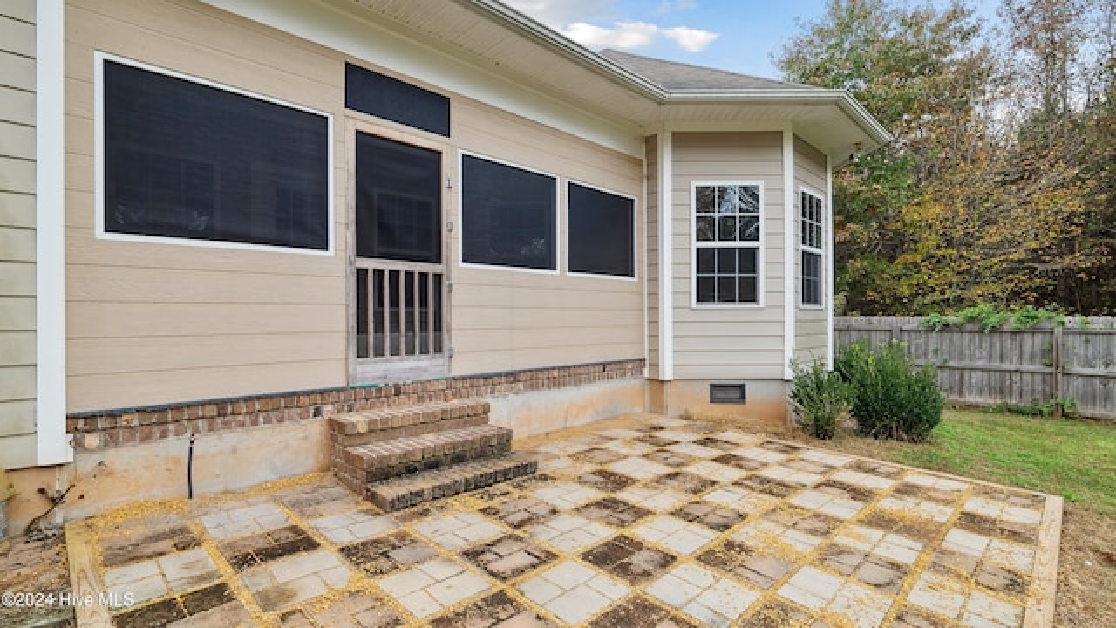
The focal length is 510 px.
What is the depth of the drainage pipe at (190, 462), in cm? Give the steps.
Endpoints: (191, 433), (189, 499)
Real size ≈ 38.8 cm
Size in pixels = √((191 - 189)² + (499 - 433)²) = 66 px
Distance = focal length · real size / size in pixels = 510 · 38.8 / 66 = 299.8 cm
